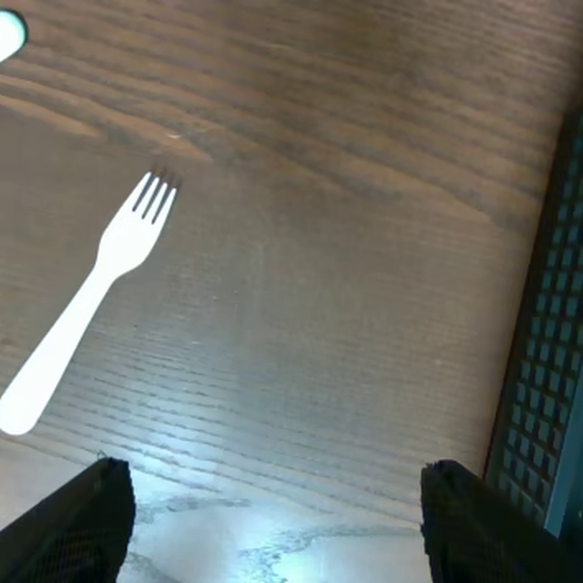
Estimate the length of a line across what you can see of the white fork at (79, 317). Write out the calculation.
Real size ~ 16.5 cm
Endpoints: (7, 434), (165, 180)
Size in pixels = sqrt((165 - 7)**2 + (434 - 180)**2) = 299 px
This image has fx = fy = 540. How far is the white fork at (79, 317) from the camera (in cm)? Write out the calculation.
Depth = focal length * real size / size in pixels = 540 * 16.5 / 299 = 29.8 cm
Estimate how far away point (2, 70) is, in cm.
28.6
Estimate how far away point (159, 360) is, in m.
0.299
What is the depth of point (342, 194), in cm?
29.9
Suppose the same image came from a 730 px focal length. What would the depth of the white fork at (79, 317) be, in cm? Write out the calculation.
Depth = focal length * real size / size in pixels = 730 * 16.5 / 299 = 40.3 cm
